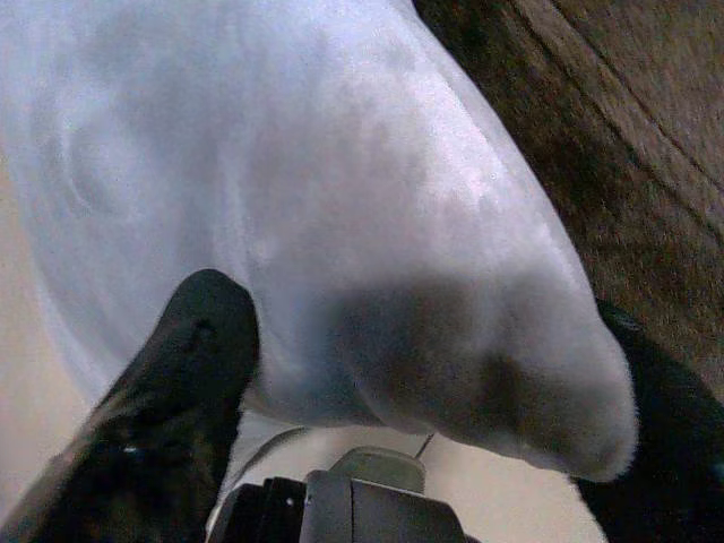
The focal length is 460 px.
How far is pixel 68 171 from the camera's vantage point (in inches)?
4.66

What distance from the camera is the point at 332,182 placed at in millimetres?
67

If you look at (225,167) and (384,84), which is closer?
(384,84)

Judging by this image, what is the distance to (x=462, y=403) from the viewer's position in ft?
0.22

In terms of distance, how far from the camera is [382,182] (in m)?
0.06

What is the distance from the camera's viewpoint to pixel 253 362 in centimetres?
8.0

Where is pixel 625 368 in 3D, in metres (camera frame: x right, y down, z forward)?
(0.035, 0.014, 0.062)

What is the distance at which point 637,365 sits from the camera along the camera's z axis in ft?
0.21

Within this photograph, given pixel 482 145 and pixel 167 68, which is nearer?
pixel 482 145

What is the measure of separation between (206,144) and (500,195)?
0.187ft

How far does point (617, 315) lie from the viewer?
71 millimetres

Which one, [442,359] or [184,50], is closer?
[442,359]

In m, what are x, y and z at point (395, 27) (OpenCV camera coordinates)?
(0.004, -0.033, 0.063)

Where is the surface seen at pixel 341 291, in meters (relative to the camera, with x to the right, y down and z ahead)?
(-0.003, 0.004, 0.071)

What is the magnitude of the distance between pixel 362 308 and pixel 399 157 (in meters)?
0.02

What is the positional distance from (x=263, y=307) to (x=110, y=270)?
0.06 m

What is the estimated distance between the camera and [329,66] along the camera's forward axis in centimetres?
6.4

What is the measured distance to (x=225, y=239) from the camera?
0.295 feet

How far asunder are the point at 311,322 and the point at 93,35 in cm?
8.2

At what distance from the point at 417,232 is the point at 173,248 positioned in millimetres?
65

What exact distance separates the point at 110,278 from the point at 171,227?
34mm
